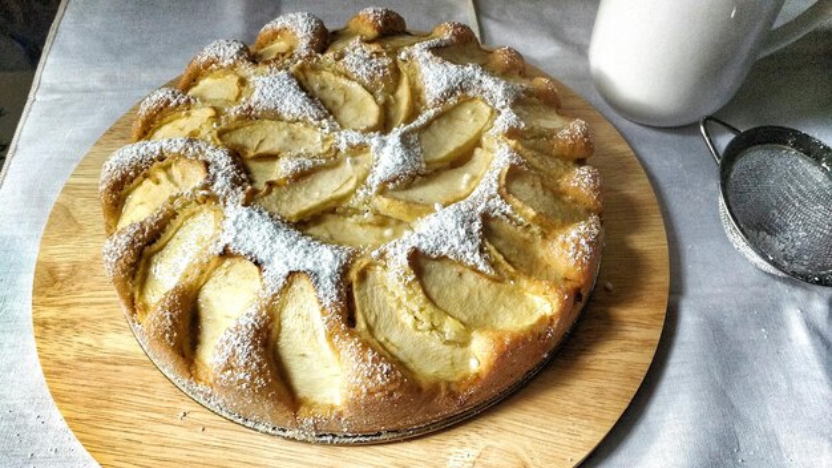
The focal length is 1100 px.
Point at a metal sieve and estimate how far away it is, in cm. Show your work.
Position in the image: (776, 200)
Edge pixels: (714, 117), (814, 283)
Size in the image = √((814 - 714)² + (283 - 117)²) = 194 px
Real size ≈ 10.5 cm
Depth = focal length × real size / size in the image = 1100 × 10.5 / 194 = 59.5 cm
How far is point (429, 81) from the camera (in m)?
0.58
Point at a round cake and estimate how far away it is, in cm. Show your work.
Position in the image: (351, 228)
Edge pixels: (104, 247), (598, 208)
Size in the image = √((598 - 104)² + (247 - 208)²) = 496 px
Real size ≈ 23.6 cm
Depth = focal length × real size / size in the image = 1100 × 23.6 / 496 = 52.3 cm
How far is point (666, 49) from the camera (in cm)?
58.7
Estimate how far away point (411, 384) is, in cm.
47.6
